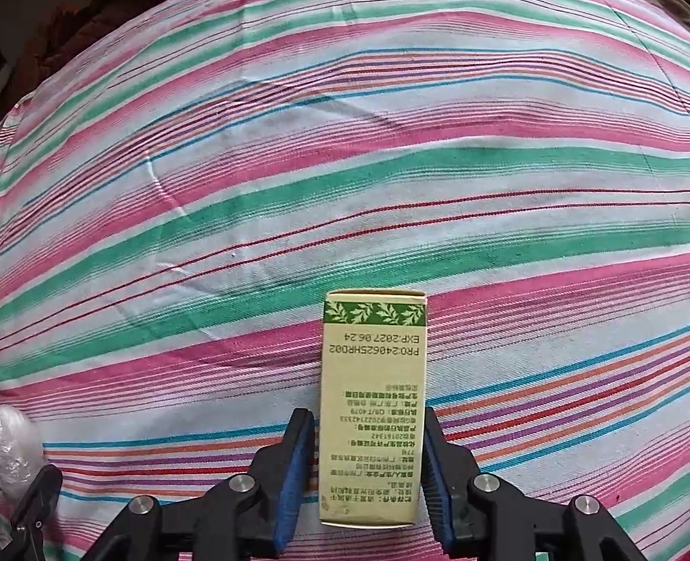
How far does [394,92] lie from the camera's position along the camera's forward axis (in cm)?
15.8

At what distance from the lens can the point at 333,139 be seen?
0.509ft

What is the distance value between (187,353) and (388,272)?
3.75 inches

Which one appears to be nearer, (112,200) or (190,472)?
(190,472)

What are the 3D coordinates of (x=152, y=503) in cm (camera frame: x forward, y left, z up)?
(6.0, 4.8, -5.2)

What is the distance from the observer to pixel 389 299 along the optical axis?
0.103 m

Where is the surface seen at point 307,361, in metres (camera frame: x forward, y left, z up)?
(0.132, 0.015, -0.032)

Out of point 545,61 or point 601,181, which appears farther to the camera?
point 545,61

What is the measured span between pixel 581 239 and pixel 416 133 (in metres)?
0.091

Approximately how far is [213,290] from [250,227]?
0.107ft

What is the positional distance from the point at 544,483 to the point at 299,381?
0.113 m

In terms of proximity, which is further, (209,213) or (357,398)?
(209,213)

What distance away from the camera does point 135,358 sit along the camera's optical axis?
14.3 cm

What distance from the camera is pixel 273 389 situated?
13.1cm

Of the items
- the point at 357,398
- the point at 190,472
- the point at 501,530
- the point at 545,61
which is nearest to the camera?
the point at 501,530

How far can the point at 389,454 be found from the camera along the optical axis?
0.091 m

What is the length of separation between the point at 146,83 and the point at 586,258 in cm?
29.5

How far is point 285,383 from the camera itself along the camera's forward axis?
13.1 centimetres

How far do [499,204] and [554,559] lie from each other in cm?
13.4

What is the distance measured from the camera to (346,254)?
0.141 m

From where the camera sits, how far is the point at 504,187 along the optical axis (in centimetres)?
13.9

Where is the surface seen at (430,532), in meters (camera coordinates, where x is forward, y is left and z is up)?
(0.107, -0.034, -0.101)

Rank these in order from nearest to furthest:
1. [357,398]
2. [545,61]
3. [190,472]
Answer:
[357,398]
[190,472]
[545,61]
